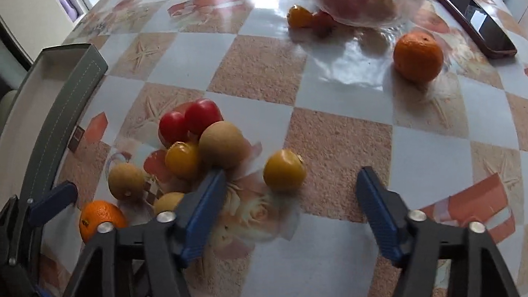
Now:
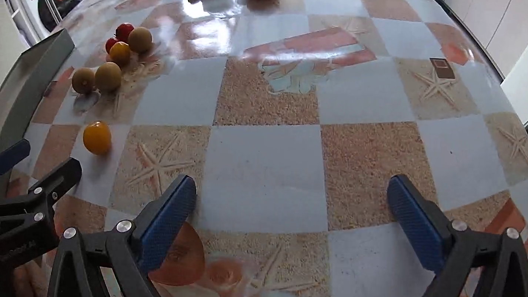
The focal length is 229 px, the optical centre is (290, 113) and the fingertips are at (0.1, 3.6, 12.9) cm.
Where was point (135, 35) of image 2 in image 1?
[217, 143]
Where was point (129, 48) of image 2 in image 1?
[204, 159]
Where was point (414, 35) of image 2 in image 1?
out of view
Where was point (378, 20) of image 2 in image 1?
[524, 156]
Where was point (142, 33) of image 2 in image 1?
[230, 140]
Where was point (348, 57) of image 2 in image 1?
[498, 230]
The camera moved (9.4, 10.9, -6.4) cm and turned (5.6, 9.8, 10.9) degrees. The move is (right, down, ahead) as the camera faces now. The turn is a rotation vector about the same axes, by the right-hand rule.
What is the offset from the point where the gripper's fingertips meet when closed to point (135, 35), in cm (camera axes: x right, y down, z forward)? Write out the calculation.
Match in image 1: (217, 143)
Lens distortion: too large to triangulate
Depth by eye ≈ 16.9 cm
Right of the camera ≈ -14.6 cm
Down from the camera ≈ -7.3 cm
From the fingertips = (right, down, depth) - fingertips = (-14.6, -7.3, 16.9) - (0.1, 3.6, 12.9) = (-14.7, -10.9, 4.0) cm
Between the fingers? no
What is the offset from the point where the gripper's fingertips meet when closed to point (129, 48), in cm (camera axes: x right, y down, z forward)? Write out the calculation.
Match in image 1: (204, 159)
Lens distortion: too large to triangulate
Depth by eye ≈ 17.3 cm
Right of the camera ≈ -15.5 cm
Down from the camera ≈ -6.2 cm
From the fingertips = (right, down, depth) - fingertips = (-15.5, -6.2, 17.3) - (0.1, 3.6, 12.9) = (-15.6, -9.8, 4.4) cm
Between the fingers? no
